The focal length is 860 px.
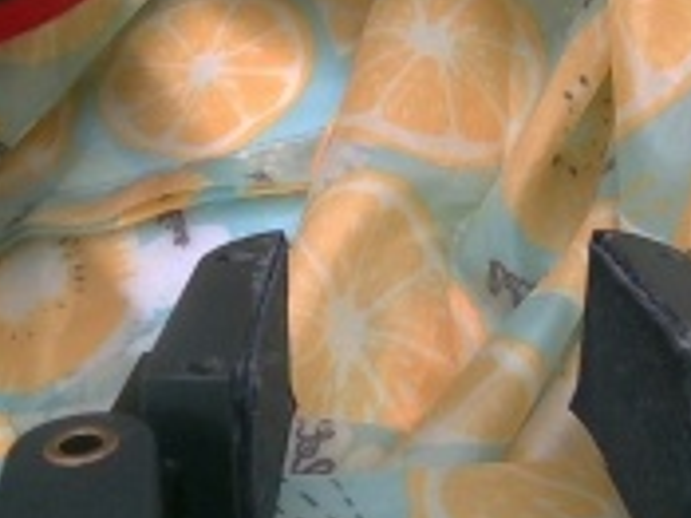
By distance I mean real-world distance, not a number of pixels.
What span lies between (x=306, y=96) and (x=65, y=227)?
5.7cm

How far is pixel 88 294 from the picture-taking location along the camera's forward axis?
0.169m

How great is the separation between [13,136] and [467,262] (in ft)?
0.329

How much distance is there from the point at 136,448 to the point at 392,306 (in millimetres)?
81

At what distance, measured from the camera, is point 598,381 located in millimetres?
95

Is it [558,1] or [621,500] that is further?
[558,1]

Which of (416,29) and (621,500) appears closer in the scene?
(621,500)

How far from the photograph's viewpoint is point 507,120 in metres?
0.158

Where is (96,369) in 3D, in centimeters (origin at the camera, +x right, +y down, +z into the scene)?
(-4.6, 2.1, 16.0)

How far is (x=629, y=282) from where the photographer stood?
0.087 metres

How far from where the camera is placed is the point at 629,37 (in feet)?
0.393

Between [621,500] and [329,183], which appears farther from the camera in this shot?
[329,183]

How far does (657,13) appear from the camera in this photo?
4.62 inches

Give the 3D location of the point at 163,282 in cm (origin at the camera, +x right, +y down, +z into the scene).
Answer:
(-3.4, 0.5, 16.7)

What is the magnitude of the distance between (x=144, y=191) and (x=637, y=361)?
0.389ft

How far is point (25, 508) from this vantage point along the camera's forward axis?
6.1 cm

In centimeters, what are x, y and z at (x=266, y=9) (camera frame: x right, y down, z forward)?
(-1.8, -5.7, 20.0)

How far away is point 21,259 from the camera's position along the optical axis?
176mm

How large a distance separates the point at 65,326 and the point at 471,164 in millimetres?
83

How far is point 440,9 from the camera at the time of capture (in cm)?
16.4

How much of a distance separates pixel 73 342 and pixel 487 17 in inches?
3.94
